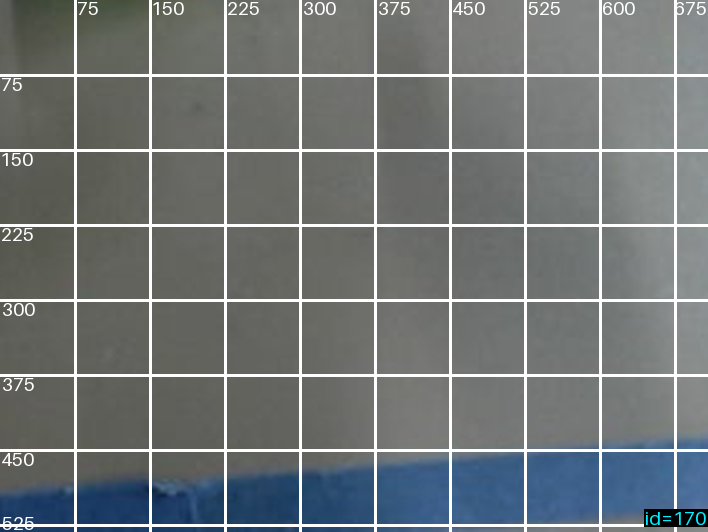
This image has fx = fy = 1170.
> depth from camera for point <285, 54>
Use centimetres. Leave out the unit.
17.9
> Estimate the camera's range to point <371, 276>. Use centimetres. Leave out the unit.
16.9
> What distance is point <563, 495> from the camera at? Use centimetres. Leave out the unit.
16.2
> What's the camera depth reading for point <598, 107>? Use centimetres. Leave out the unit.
18.4
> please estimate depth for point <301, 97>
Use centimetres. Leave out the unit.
17.7
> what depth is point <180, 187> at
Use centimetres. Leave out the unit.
16.9
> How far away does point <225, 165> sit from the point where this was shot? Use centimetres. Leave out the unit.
17.1
